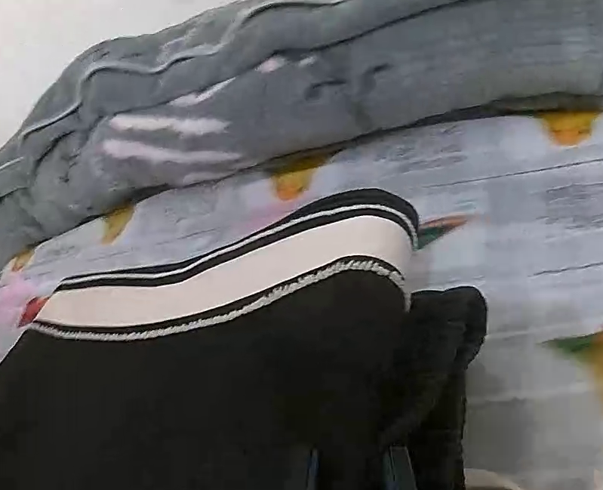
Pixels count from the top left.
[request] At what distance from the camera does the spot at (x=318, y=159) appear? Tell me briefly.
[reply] Roughly 42.1cm.
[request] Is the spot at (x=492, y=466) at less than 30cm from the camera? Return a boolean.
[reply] True
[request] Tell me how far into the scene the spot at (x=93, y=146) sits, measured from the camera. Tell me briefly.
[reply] The spot at (x=93, y=146) sits about 50.7cm away.
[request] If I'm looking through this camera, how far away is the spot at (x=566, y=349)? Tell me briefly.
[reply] Maybe 17.3cm.
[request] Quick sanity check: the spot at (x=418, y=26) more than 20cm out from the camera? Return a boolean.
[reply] True
